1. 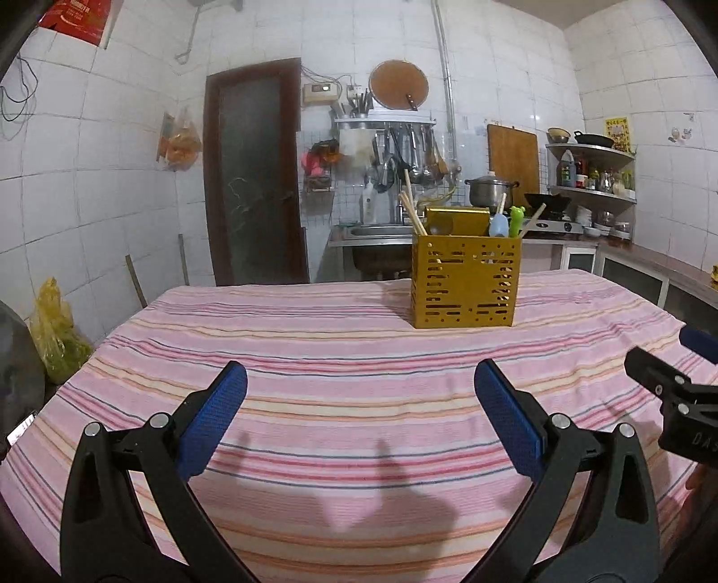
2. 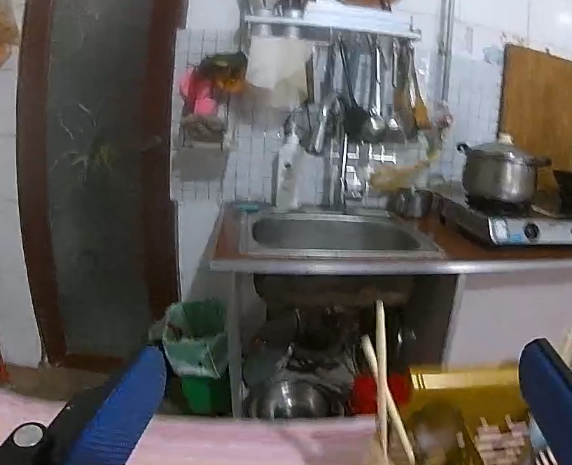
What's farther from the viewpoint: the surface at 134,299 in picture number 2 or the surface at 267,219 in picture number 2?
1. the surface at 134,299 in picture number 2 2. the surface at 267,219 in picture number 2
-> 1
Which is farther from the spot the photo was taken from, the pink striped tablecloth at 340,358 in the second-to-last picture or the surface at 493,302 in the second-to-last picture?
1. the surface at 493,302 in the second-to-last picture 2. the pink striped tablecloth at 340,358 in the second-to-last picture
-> 1
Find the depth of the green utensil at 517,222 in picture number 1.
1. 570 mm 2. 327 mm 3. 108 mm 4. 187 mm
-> 2
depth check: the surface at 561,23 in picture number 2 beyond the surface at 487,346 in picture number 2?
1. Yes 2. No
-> 1
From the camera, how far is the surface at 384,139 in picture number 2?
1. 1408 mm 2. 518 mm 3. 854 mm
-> 1
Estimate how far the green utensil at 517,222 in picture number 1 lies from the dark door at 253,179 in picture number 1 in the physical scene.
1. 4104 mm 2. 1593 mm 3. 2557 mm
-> 2
